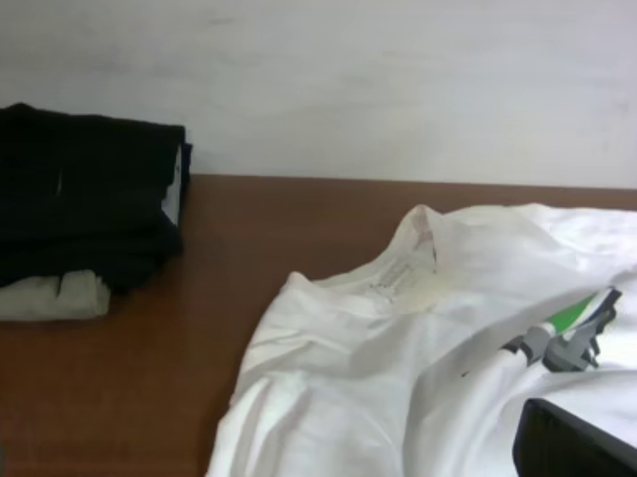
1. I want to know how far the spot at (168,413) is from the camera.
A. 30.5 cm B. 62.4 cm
A
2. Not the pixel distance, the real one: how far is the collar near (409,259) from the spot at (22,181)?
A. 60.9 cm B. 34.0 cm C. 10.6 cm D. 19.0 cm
B
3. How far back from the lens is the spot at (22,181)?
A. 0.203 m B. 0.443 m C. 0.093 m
B
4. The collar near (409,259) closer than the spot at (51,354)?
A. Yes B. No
B
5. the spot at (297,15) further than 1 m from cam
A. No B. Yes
A
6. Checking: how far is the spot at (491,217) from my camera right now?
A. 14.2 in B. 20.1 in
B
